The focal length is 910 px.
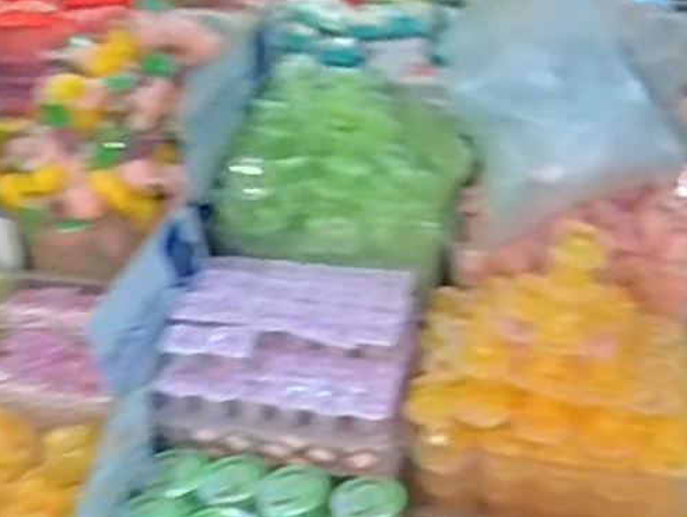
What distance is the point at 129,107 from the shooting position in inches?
45.88

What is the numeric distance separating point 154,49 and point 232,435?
1.803 ft

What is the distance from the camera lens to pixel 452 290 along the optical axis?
1100mm

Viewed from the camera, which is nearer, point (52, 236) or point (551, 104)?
point (551, 104)

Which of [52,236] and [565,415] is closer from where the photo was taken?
[565,415]

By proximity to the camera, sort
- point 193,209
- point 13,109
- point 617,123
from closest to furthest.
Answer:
point 617,123 < point 193,209 < point 13,109

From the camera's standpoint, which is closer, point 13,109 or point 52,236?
point 52,236

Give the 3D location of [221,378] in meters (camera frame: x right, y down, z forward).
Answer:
(-0.134, 0.133, 0.995)

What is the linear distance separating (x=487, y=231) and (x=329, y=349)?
0.929 feet

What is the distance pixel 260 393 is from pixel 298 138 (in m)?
0.334

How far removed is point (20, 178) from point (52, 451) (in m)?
0.417

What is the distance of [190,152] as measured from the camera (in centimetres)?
111.7

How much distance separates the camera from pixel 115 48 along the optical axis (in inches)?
48.89

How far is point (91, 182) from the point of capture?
1143mm

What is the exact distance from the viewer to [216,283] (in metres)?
1.085

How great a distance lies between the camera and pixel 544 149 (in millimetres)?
1023

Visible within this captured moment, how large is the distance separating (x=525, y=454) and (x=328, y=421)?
0.669 feet

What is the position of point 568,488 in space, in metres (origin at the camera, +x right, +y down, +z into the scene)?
(0.218, 0.222, 0.883)

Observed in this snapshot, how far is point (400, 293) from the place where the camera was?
1.055 metres

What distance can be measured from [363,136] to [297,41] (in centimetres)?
18.8

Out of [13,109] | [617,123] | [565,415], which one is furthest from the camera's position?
[13,109]

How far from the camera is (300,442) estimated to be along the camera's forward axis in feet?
3.157

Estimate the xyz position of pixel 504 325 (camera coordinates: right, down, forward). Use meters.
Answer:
(0.165, 0.069, 0.935)
